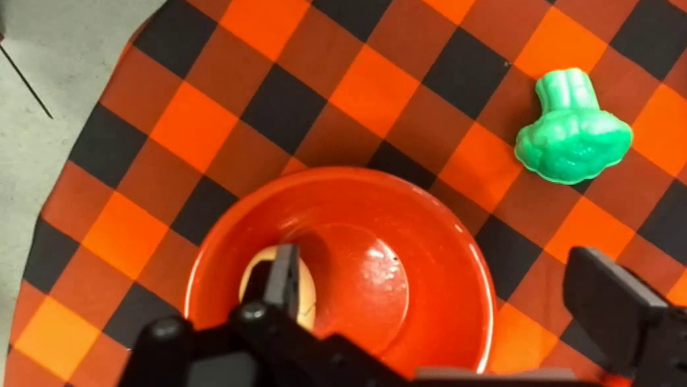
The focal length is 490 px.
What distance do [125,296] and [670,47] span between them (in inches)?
14.30

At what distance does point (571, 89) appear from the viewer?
266mm

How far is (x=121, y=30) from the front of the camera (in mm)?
941

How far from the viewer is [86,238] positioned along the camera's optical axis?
0.299m

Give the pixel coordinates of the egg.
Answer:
(307, 294)

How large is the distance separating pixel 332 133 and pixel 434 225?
87 mm

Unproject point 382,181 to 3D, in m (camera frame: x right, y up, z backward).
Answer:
(0.020, 0.006, -0.244)

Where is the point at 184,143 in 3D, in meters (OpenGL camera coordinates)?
(-0.097, 0.031, -0.296)

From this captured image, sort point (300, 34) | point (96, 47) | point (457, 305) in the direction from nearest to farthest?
1. point (457, 305)
2. point (300, 34)
3. point (96, 47)

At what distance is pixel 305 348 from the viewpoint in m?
0.096

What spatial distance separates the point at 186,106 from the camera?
0.965ft

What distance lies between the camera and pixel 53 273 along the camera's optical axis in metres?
0.300

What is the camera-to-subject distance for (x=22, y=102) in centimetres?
95.0

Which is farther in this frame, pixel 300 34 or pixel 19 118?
pixel 19 118

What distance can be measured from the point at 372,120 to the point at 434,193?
59mm

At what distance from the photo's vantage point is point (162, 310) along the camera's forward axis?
302 millimetres

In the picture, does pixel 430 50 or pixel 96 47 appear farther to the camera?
pixel 96 47

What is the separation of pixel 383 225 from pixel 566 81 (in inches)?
5.04
